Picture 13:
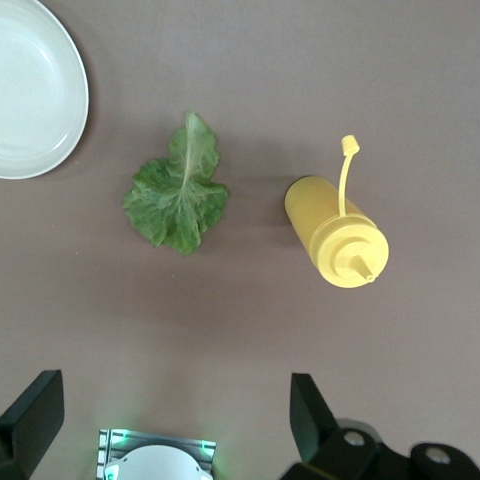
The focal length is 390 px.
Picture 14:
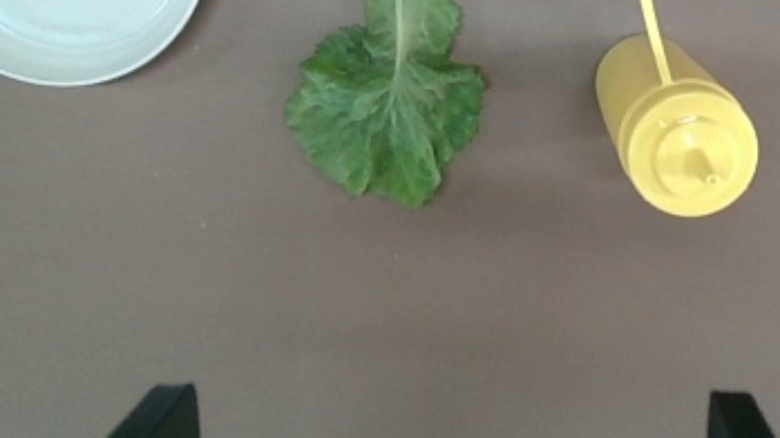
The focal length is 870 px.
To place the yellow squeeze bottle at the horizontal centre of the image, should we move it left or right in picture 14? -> Left
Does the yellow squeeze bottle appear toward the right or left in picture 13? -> Right
